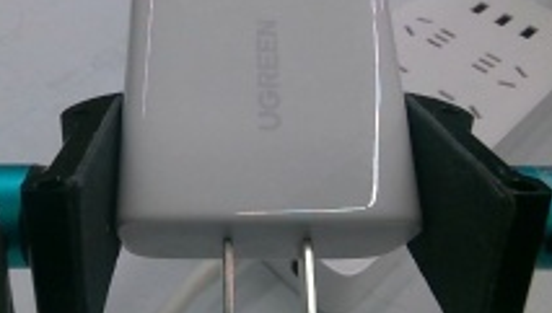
- Report the depth value at the point at (218, 280). Give it in millimeters.
- Around 221 millimeters.
- What's the spatial distance between the point at (86, 86) and the point at (211, 303) in millimeters?
- Estimated: 139 millimeters.
- For the point at (524, 34) and the point at (211, 303), how much farther from the camera is the first in millimeters?
- About 91 millimeters further away.
- Estimate, in the real 3D scene, the distance from the point at (218, 280) to the point at (76, 226). Give it in millimeters.
- I get 154 millimeters.
